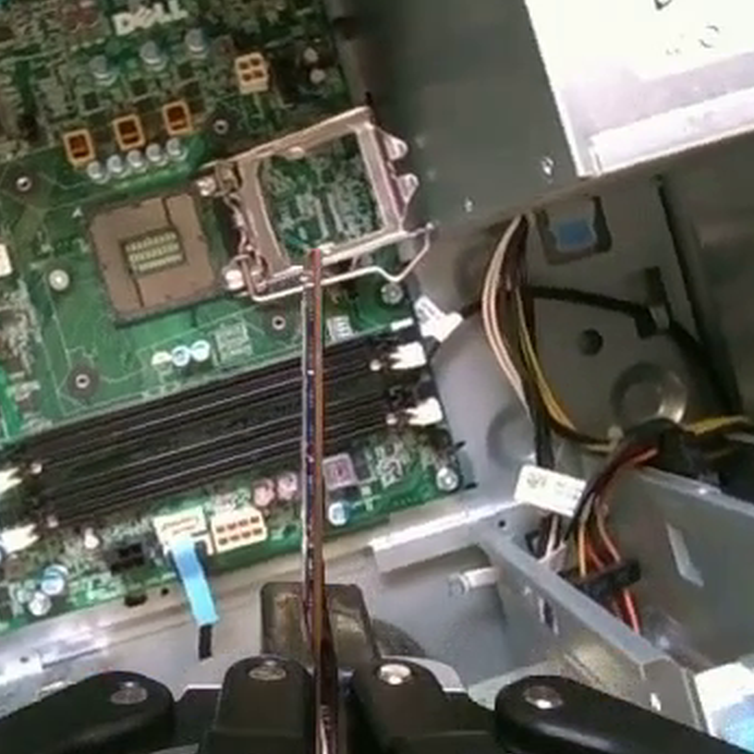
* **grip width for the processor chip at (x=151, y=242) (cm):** 3.9
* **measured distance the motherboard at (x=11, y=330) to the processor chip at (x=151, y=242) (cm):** 6.0
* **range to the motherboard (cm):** 31.7
